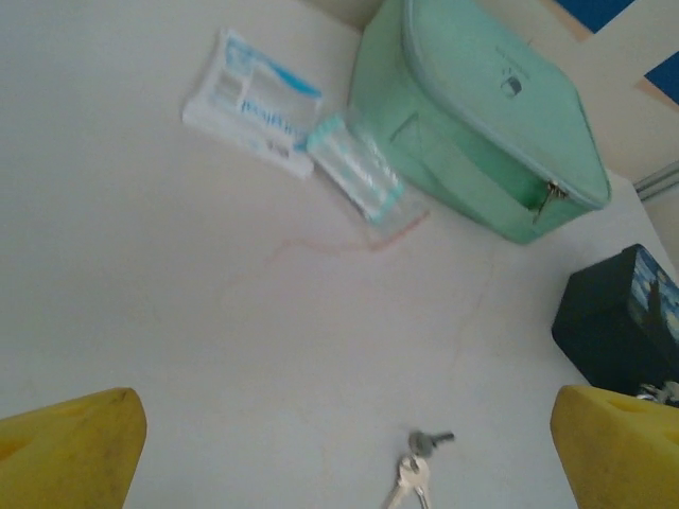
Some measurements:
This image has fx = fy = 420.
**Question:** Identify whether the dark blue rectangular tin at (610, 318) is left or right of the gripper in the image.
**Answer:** right

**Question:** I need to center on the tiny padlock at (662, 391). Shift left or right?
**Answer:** right

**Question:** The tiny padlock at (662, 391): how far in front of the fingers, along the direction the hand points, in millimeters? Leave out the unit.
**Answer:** 204

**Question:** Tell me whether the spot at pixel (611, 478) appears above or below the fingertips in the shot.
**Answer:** below

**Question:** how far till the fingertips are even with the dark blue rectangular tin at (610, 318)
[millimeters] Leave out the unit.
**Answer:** 230

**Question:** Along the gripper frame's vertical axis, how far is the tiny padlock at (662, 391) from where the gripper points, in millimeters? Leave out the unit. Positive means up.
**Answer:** -191

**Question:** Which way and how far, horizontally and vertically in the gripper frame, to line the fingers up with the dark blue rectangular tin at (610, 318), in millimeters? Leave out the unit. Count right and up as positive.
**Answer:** 230, -133

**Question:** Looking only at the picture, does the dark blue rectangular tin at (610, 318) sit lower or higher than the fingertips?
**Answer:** higher

